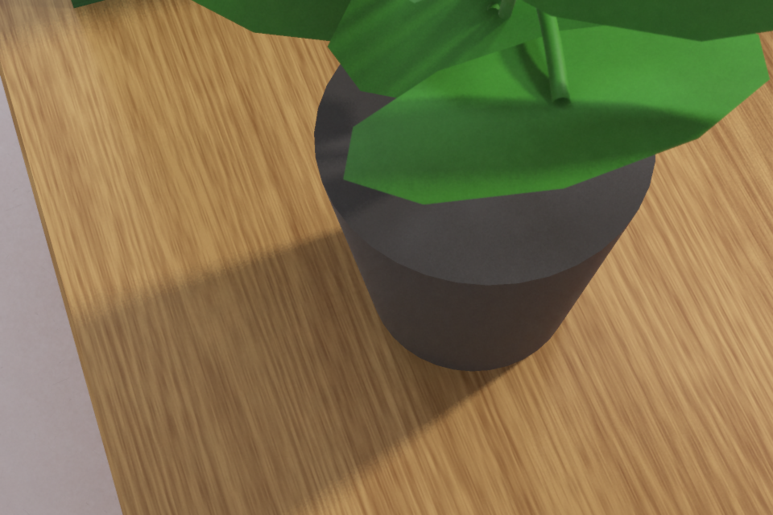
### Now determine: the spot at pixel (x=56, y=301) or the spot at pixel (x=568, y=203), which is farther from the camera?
The spot at pixel (x=56, y=301)

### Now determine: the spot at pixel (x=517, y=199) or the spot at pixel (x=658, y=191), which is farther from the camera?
The spot at pixel (x=658, y=191)

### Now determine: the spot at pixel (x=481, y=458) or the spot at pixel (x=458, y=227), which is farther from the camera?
The spot at pixel (x=481, y=458)

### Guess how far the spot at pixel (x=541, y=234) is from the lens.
About 46.4 cm

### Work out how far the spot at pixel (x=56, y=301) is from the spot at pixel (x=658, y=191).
About 78.4 cm

